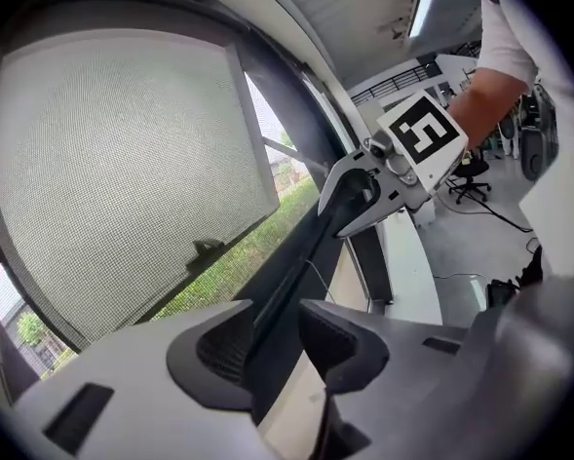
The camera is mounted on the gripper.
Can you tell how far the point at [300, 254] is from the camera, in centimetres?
The depth is 17.2cm.

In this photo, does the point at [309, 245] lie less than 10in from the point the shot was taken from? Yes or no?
yes

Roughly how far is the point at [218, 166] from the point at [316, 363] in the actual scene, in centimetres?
Just about 50.8cm.

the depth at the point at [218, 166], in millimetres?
Estimated at 418mm.

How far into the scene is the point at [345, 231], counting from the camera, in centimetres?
About 18.9cm from the camera.

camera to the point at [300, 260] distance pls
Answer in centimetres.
Close to 16.9cm.

